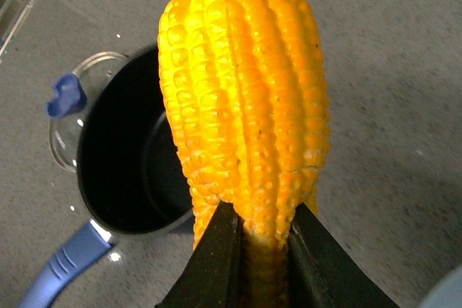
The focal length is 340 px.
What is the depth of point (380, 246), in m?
0.240
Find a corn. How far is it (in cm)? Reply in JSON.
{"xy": [243, 85], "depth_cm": 8.4}
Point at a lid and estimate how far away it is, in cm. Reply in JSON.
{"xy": [77, 89], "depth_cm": 41.5}
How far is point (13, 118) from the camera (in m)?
0.572
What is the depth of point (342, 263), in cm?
6.9
